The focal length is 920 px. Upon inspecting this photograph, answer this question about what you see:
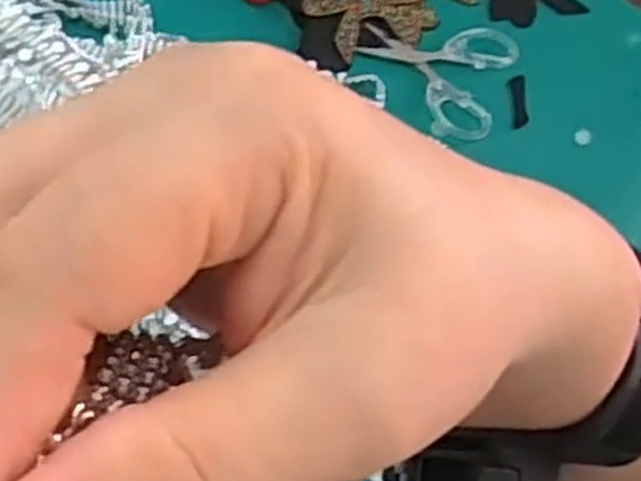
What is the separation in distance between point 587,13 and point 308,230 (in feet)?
2.045

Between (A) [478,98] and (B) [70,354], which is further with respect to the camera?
(A) [478,98]

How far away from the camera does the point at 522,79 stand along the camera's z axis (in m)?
0.672

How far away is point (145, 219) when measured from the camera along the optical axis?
0.378 ft

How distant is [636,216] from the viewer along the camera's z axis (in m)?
0.671

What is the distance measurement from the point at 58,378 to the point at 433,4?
2.037 ft

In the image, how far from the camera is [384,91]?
2.130ft

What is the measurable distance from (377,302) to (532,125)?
0.558 meters

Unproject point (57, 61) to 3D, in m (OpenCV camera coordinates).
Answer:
(-0.179, -0.122, 0.611)

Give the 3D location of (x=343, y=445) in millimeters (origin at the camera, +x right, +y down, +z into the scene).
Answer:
(3, 28, 128)

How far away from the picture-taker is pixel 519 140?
660 millimetres

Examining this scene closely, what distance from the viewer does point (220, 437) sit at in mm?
120

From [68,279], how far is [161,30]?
22.43 inches

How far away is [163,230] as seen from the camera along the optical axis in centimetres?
11.6

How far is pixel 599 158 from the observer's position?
0.659 metres

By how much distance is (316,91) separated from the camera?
0.127 meters

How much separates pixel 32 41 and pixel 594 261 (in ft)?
1.694

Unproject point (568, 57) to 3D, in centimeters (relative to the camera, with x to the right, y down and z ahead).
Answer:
(17.9, -13.3, 67.3)

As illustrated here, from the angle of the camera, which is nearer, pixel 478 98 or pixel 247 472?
pixel 247 472

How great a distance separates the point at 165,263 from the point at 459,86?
1.877ft
